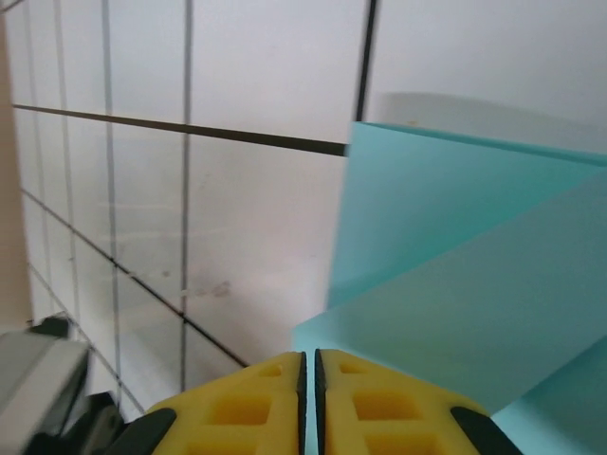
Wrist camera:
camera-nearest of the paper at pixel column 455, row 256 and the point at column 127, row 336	paper at pixel column 455, row 256
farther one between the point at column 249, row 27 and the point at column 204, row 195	point at column 204, row 195
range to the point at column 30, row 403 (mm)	93
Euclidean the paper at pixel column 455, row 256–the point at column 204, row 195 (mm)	126
